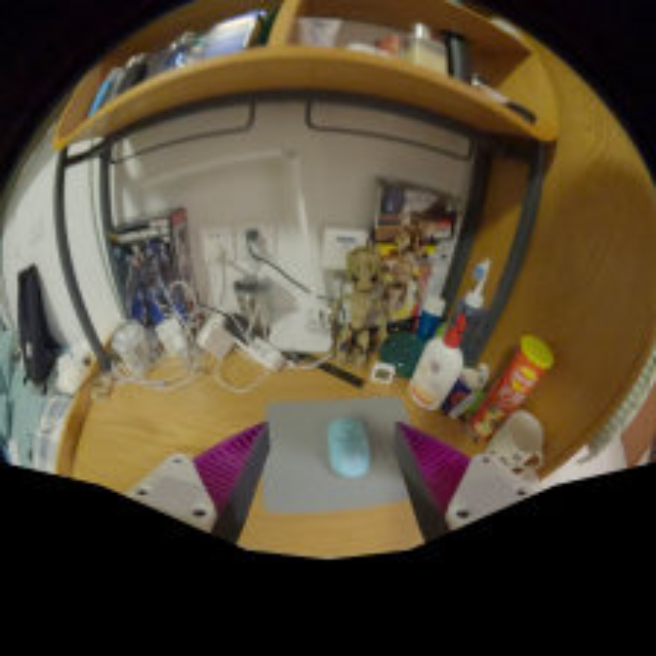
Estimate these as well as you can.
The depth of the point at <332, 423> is 16.0 inches.
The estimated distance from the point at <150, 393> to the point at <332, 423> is 14.9 inches.
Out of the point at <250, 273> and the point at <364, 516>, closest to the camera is the point at <364, 516>.
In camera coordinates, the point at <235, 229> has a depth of 20.1 inches.
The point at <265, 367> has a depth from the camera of 20.6 inches.
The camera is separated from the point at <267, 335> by 22.7 inches.
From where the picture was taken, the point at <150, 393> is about 16.8 inches away.
